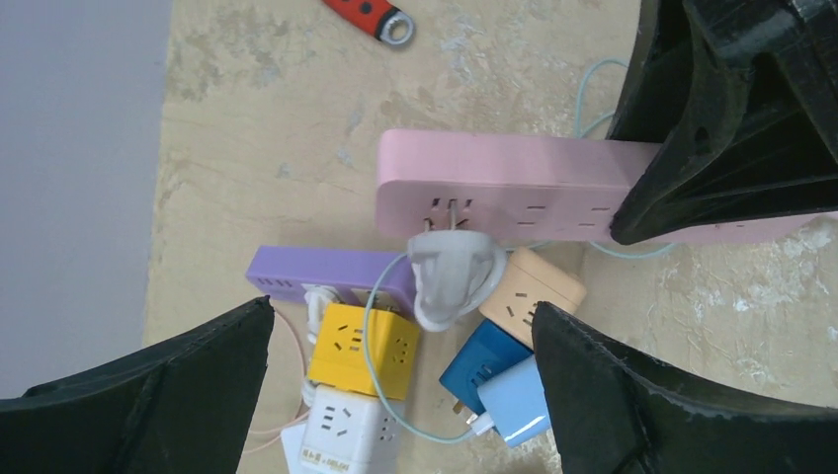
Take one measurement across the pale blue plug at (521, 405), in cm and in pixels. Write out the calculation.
Actual size: about 4.1 cm
Opposite edges: (503, 372), (537, 433)
Size in pixels = sqrt((537 - 503)^2 + (433 - 372)^2) = 70 px
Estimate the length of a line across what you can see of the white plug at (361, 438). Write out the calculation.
Actual size: about 7.1 cm
Opposite edges: (307, 425), (398, 447)
Size in pixels = sqrt((398 - 307)^2 + (447 - 425)^2) = 94 px
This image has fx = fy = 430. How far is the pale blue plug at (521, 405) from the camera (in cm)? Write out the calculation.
Distance = focal length * actual size / size in pixels = 430 * 4.1 / 70 = 25.2 cm
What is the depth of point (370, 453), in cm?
29.0
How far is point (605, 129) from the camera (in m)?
0.340
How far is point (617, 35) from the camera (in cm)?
34.2
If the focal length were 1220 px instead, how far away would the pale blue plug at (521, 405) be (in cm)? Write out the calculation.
Distance = focal length * actual size / size in pixels = 1220 * 4.1 / 70 = 71.5 cm
